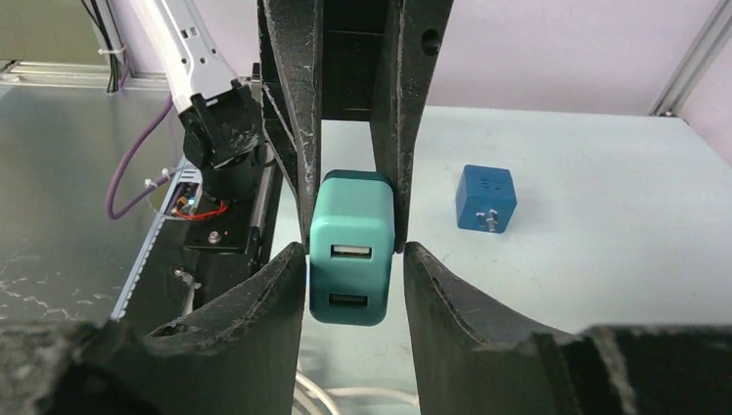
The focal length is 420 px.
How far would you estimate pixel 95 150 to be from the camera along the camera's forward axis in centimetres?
59.7

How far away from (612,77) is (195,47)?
0.735m

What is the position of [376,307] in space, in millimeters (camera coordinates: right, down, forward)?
(3, 32, 137)

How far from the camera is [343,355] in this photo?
0.410 meters

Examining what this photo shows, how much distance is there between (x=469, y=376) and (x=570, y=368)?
25 mm

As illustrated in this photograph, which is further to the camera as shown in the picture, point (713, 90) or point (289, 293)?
point (713, 90)

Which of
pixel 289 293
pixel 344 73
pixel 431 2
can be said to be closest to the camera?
pixel 289 293

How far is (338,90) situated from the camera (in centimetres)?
19.6

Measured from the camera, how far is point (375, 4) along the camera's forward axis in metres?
0.164

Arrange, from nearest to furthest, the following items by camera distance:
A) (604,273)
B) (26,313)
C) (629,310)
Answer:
(26,313)
(629,310)
(604,273)

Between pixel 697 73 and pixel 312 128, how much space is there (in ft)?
2.907

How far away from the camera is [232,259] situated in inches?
18.77

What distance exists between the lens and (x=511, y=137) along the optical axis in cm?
69.2

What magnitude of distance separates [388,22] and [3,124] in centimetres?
72.8

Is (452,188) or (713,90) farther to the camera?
(713,90)

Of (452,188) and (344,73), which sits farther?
(452,188)

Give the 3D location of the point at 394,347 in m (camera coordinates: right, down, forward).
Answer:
(0.028, 0.139, 0.420)

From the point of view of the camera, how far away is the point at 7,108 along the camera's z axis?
0.653 metres

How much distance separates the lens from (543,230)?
0.547 m

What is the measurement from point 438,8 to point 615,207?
0.549 metres

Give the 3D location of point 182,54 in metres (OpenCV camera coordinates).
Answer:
(-0.185, -0.155, 0.416)

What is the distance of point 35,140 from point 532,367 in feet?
2.502

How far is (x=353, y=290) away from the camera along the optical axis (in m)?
0.134
